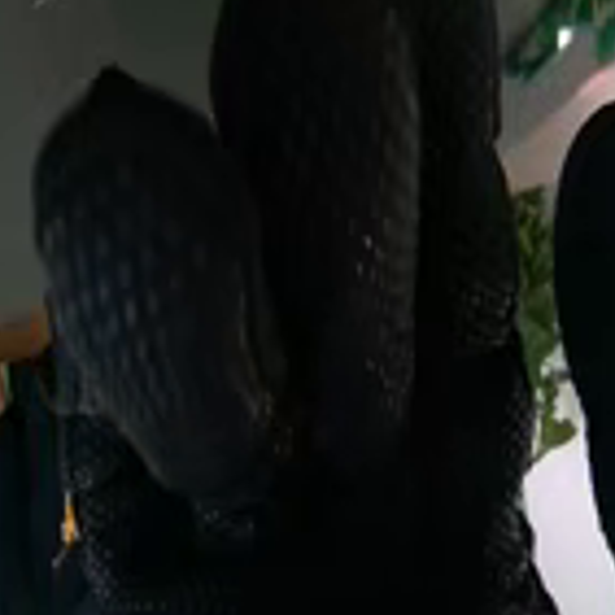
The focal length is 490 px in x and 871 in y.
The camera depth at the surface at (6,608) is 727 mm.
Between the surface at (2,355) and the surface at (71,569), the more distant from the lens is the surface at (71,569).
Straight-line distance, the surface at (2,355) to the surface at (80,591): 411 mm.
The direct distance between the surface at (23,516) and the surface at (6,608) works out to 76 mm.
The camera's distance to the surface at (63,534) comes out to 741 mm.
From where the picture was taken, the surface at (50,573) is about 738 mm away.
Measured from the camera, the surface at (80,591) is 746 mm away.
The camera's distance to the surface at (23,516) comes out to 734 mm.
